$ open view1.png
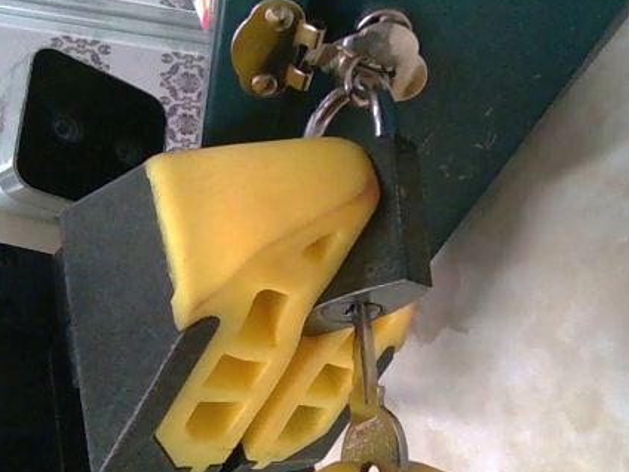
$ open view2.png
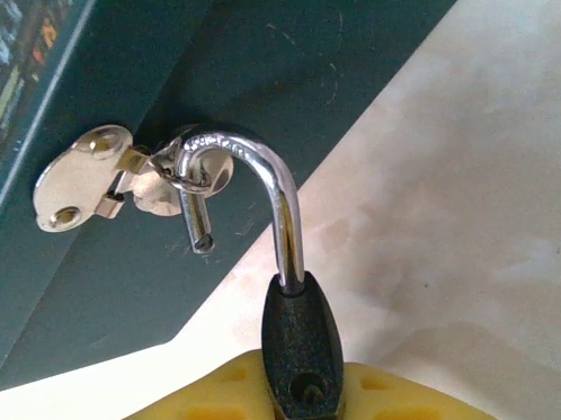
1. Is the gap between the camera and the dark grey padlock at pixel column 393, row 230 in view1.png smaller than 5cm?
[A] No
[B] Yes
A
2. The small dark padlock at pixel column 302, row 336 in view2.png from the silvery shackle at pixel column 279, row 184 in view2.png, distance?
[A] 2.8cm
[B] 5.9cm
A
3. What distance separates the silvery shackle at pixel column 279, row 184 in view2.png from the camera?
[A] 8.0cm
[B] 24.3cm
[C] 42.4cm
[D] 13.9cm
A
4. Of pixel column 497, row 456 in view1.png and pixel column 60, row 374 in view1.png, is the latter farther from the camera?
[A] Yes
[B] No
B
